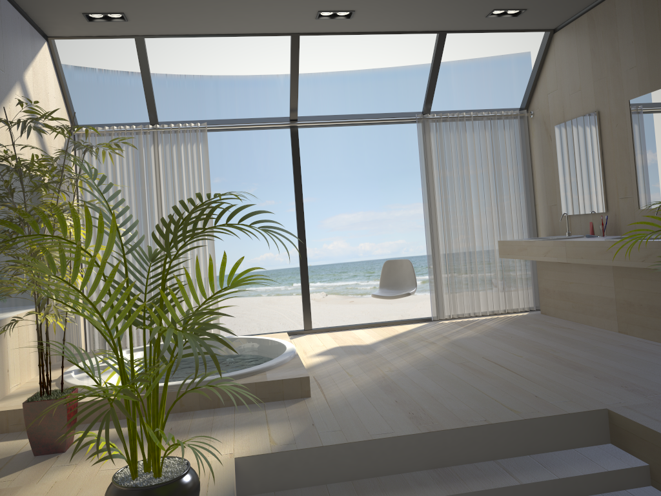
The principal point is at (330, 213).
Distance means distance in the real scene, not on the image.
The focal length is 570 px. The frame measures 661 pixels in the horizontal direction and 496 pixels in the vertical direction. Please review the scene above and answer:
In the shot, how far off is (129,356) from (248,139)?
466 inches

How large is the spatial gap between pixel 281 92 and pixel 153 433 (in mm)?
14870

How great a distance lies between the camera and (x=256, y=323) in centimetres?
1565

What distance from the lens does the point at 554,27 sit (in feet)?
17.7

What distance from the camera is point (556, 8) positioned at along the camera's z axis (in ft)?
16.1

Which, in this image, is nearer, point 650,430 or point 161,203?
point 650,430

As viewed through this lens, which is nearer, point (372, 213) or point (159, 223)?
point (159, 223)

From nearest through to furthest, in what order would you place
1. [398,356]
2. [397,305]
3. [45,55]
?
[398,356] < [45,55] < [397,305]

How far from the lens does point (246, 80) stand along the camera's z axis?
15924mm

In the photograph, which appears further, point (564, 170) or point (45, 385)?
point (564, 170)

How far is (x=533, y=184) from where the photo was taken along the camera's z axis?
6.04 m

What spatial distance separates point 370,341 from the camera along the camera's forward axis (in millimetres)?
5012

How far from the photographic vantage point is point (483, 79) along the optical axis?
624 inches

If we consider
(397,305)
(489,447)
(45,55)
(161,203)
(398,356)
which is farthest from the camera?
(397,305)

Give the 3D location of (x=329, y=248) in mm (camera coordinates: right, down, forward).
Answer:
(-27, 987, 16001)

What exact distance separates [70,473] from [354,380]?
179cm

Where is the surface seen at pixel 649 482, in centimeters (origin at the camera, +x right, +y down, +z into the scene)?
(143, 120, 256)

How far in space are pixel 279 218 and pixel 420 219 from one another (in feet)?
12.9

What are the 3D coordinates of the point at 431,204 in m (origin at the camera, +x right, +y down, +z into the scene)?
(1.02, -0.09, 5.79)

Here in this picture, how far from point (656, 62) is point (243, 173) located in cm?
1253

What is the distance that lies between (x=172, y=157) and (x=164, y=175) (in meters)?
0.19

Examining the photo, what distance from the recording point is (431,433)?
269 centimetres

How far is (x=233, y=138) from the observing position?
1575 cm
